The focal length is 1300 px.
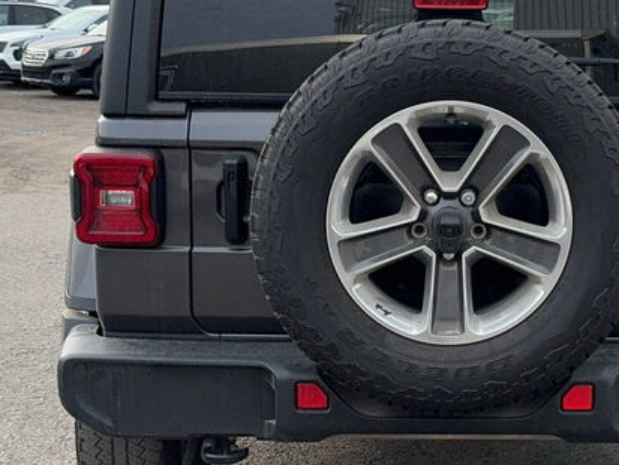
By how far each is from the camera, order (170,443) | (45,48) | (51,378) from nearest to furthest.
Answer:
(170,443)
(51,378)
(45,48)

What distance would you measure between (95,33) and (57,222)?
13161 millimetres

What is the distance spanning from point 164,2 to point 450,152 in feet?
2.90

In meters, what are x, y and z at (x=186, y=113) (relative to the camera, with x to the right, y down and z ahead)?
(-0.32, -0.31, 3.44)

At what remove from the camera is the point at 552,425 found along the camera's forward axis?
3303mm

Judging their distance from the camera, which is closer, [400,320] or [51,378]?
[400,320]

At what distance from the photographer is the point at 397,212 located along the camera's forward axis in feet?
10.8

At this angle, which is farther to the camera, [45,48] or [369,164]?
[45,48]

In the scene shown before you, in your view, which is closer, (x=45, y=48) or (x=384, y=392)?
(x=384, y=392)

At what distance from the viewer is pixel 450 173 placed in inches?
122

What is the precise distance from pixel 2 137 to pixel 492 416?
14027 mm

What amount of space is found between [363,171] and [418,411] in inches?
23.6

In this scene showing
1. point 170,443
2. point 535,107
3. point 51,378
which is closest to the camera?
point 535,107

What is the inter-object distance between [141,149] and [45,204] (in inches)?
318

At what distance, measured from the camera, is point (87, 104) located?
72.0ft

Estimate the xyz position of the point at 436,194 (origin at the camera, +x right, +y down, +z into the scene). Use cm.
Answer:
(30, -9, 309)

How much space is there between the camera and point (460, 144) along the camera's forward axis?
125 inches

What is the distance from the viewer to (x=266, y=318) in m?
3.46

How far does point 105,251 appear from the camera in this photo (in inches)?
138

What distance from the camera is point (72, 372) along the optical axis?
3.47 meters

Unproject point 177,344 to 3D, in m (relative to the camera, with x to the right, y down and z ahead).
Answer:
(-0.34, 0.29, 3.50)

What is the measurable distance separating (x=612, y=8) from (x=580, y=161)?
0.61m

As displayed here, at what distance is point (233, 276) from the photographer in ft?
11.3
